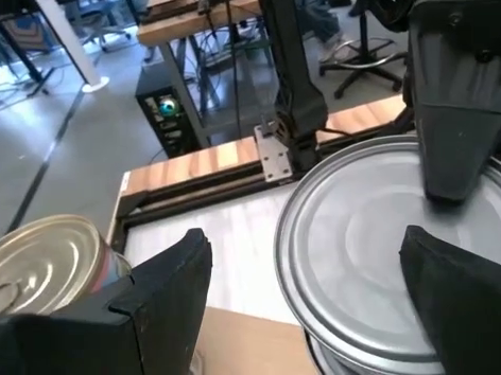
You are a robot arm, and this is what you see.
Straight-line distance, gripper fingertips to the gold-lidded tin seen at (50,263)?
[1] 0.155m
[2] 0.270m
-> 1
